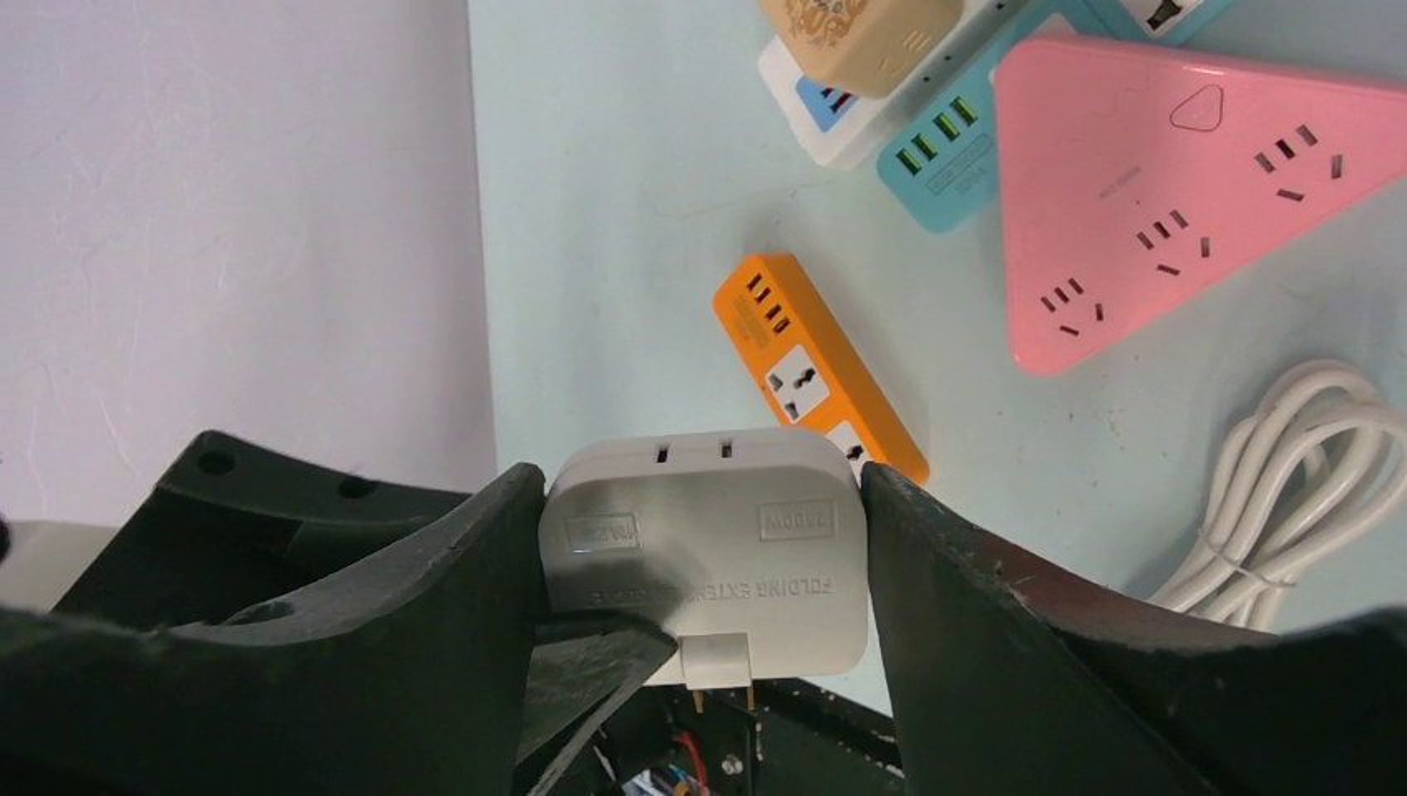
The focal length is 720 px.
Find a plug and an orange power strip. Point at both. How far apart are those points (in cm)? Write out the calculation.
Plug: pixel (701, 531), depth ≈ 13.6 cm
Orange power strip: pixel (813, 377), depth ≈ 39.0 cm
Offset in the image plane ≈ 7.0 cm
Depth offset = 39.0 − 13.6 = 25.4 cm
Straight-line distance = √(offset in the image plane² + depth offset²) = √(7.0² + 25.4²) = 26.3 cm
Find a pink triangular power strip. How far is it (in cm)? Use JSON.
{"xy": [1185, 153], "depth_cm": 24.9}
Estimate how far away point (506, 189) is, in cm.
63.9
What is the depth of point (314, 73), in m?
0.628
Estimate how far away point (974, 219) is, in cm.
34.9
